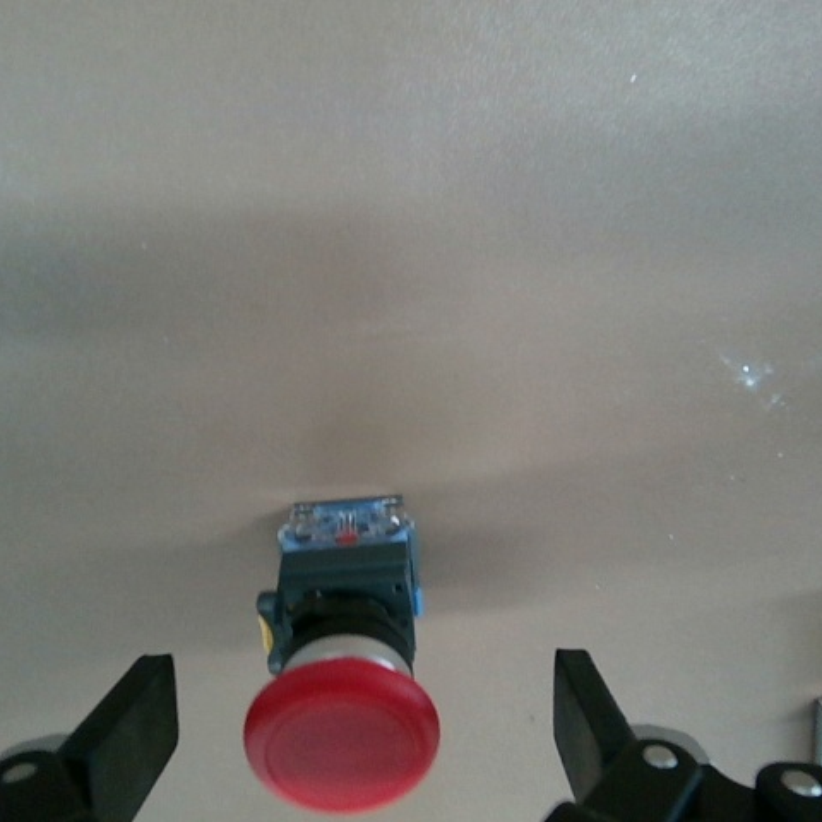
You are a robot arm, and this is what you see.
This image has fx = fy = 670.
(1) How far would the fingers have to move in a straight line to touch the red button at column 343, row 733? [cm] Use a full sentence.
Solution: Measured at the fingertips, my distance to the red button at column 343, row 733 is 3.8 cm.
